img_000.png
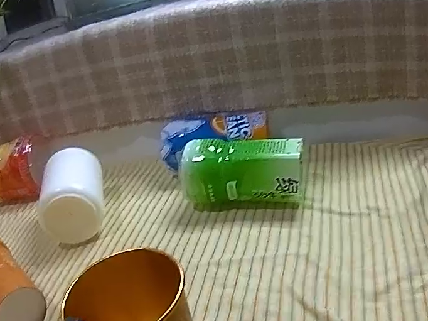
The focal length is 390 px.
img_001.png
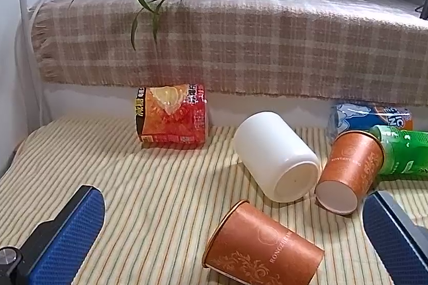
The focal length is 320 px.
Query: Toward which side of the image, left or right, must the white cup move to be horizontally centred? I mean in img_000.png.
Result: right
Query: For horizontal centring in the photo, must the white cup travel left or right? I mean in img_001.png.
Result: left
